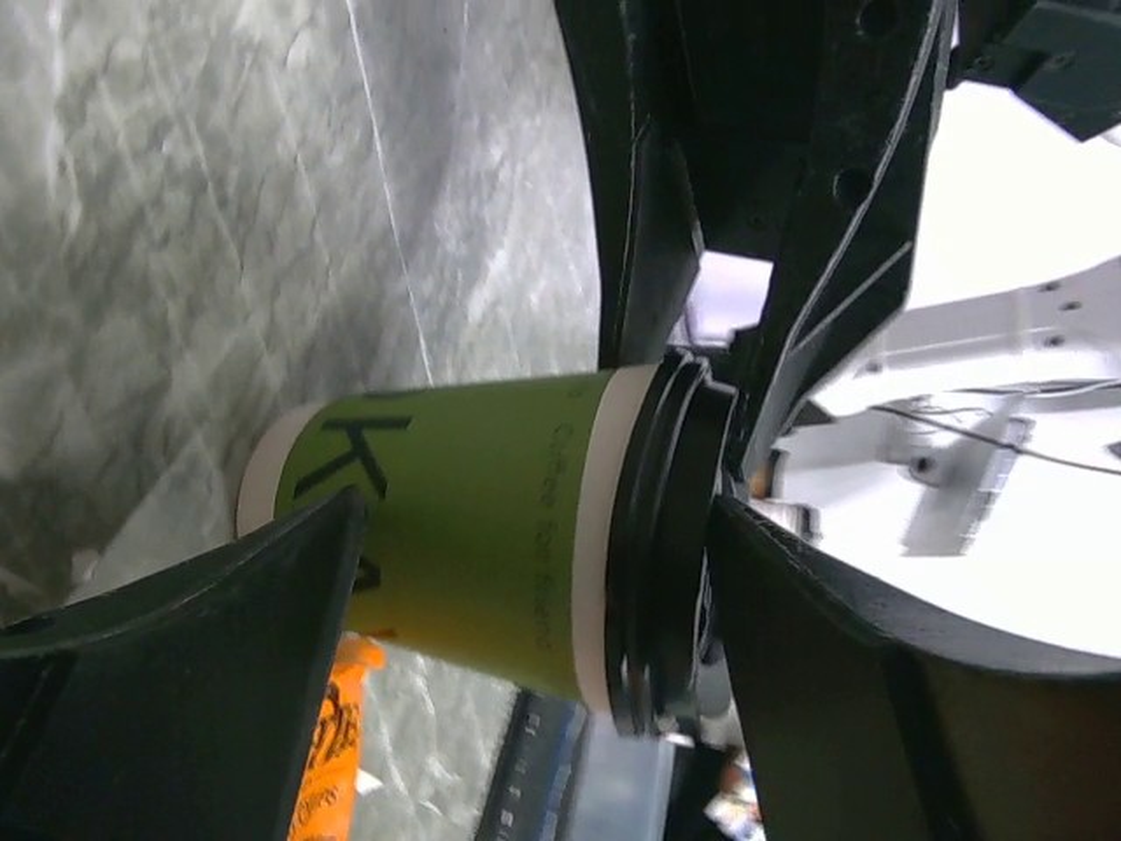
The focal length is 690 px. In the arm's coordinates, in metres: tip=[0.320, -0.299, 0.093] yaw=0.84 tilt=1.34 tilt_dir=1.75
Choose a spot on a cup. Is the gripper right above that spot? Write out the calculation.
Cup: pixel (535, 552)
Spot straight below the gripper: (531, 506)
Gap right in the image ~ -0.010 m
Gap up in the image ~ -0.008 m
Image right, in the arm's axes = (cos(yaw), sin(yaw)) = (cos(0.84), sin(0.84)) = (0.667, 0.745)
Image up, in the arm's axes = (-sin(yaw), cos(yaw)) = (-0.745, 0.667)
Move = gap right * image right + gap up * image up = -0.010 * (0.667, 0.745) + (-0.008) * (-0.745, 0.667) = (-0.001, -0.013) m
New position = tip + move = (0.320, -0.299) + (-0.001, -0.013) = (0.319, -0.312) m
Distance to move = sqrt((-0.001)**2 + (-0.013)**2) = 0.013 m
Lined up (within 0.02 m)? 0.013 < 0.02, so yes
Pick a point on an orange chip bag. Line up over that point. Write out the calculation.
Orange chip bag: pixel (324, 806)
Spot straight below the gripper: (531, 506)
Gap right in the image ~ 0.022 m (measured in the arm's xy plane; from this camera angle, the point appears left of the landing spot)
Gap up in the image ~ -0.093 m
Image right, in the arm's axes = (cos(yaw), sin(yaw)) = (cos(0.84), sin(0.84)) = (0.667, 0.745)
Image up, in the arm's axes = (-sin(yaw), cos(yaw)) = (-0.745, 0.667)
Move = gap right * image right + gap up * image up = 0.022 * (0.667, 0.745) + (-0.093) * (-0.745, 0.667) = (0.084, -0.046) m
New position = tip + move = (0.320, -0.299) + (0.084, -0.046) = (0.404, -0.345) m
Distance to move = sqrt(0.084**2 + (-0.046)**2) = 0.096 m
Lined up to begin with (within 0.02 m)? 0.096 >= 0.02, so no
